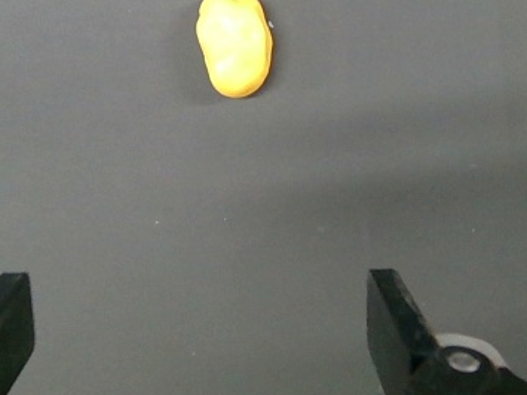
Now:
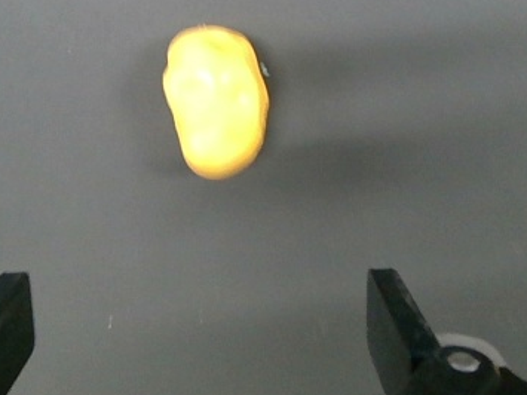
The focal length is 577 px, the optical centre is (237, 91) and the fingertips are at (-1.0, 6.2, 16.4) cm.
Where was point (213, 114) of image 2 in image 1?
[232, 47]
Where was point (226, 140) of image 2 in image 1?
[241, 67]
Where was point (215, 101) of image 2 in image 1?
[234, 38]
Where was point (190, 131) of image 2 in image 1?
[215, 60]
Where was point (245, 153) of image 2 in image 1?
[256, 79]
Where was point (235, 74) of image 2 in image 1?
[248, 20]
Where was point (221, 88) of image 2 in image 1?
[238, 29]
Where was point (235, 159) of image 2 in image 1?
[248, 82]
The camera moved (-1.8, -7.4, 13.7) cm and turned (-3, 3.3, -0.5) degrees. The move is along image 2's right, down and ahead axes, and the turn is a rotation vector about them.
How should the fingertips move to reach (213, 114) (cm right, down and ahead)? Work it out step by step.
Match in image 1: (232, 47)
Lens distortion: small
Without the rotation = (232, 47) rotated by (3, -3.3, 0.5) degrees = (199, 16)
Parallax in y = 16 - 114 = -98 px
Pixels from centre = 16 - 91 = -75 px
Depth = (focal length * move down - pixels from centre * move ahead) / parallax = (577 * (-7.4) - (-75) * 13.7) / (-98) = (-4269.8 - (-1027.5)) / (-98) = -3242.3 / (-98) = 33.1 cm
Right of the camera = (x - centre x) * depth / focal length = (213 - 237) * 33.1 / 577 = -1.4 cm
Down from the camera = (y - centre y) * depth / focal length = (114 - 91) * 33.1 / 577 = 1.3 cm
From the fingertips = (right, down, depth) - fingertips = (-1.4, 1.3, 33.1) - (-1.0, 6.2, 16.4) = (-0.4, -4.9, 16.7) cm
Is that point where the fingertips would close? no
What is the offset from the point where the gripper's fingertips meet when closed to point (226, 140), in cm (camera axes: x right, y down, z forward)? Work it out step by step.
Match in image 1: (241, 67)
Lens distortion: small
Without the rotation = (241, 67) rotated by (3, -3.3, 0.5) degrees = (208, 36)
Parallax in y = 36 - 140 = -104 px
Pixels from centre = 36 - 91 = -55 px
Depth = (focal length * move down - pixels from centre * move ahead) / parallax = (577 * (-7.4) - (-55) * 13.7) / (-104) = (-4269.8 - (-753.5)) / (-104) = -3516.3 / (-104) = 33.8 cm
Right of the camera = (x - centre x) * depth / focal length = (226 - 237) * 33.8 / 577 = -0.6 cm
Down from the camera = (y - centre y) * depth / focal length = (140 - 91) * 33.8 / 577 = 2.9 cm
From the fingertips = (right, down, depth) - fingertips = (-0.6, 2.9, 33.8) - (-1.0, 6.2, 16.4) = (0.4, -3.3, 17.4) cm
Is that point where the fingertips would close? no
